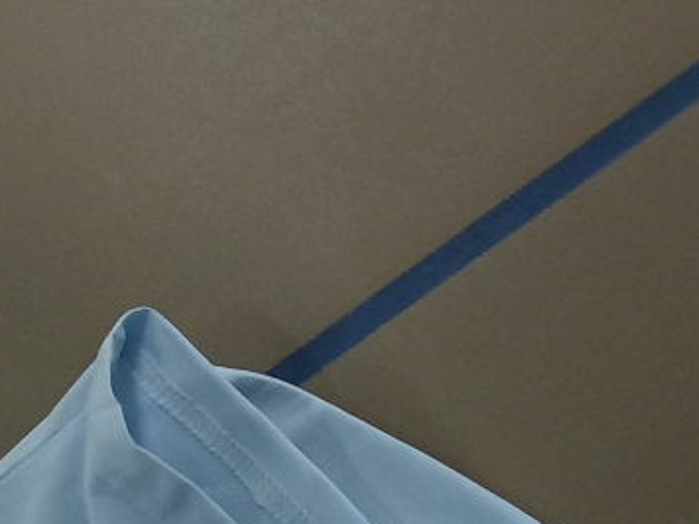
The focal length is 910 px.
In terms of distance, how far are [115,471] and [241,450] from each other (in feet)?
0.133

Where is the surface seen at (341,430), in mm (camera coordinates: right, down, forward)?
(-2, 50, 272)

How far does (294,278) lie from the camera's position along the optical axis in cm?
29.4

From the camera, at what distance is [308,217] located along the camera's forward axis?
29.9cm

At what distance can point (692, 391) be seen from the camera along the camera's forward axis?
279 mm

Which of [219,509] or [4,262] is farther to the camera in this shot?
[4,262]

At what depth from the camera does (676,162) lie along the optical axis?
0.971 ft

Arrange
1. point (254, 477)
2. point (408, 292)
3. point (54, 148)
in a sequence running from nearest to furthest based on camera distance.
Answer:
point (254, 477) → point (408, 292) → point (54, 148)

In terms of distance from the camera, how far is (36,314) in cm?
29.7

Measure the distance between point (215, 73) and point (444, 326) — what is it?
0.116 metres

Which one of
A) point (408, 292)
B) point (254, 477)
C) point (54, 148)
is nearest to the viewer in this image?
point (254, 477)

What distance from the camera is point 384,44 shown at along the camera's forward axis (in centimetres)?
31.3

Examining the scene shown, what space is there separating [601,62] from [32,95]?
0.191m

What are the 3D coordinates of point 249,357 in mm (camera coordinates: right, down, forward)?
(-32, 30, 288)

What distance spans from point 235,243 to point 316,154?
3.9 cm

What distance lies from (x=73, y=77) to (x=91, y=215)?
0.051 metres

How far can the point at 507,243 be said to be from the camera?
11.54 inches

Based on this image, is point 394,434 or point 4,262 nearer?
point 394,434

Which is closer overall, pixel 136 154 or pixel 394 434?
pixel 394 434

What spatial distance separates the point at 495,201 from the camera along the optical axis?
11.68 inches

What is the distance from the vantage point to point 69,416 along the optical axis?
285 millimetres

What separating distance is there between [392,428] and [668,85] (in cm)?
13.6

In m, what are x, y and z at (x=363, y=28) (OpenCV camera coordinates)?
(0.004, -0.078, 0.315)
